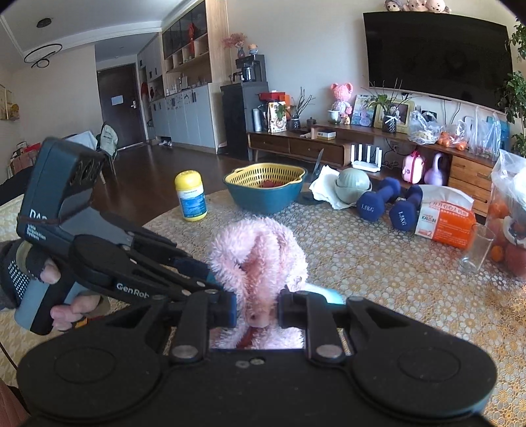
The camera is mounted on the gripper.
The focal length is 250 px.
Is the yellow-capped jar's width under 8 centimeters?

Yes.

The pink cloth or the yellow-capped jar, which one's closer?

The pink cloth.

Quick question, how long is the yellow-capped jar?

12.0 centimeters.

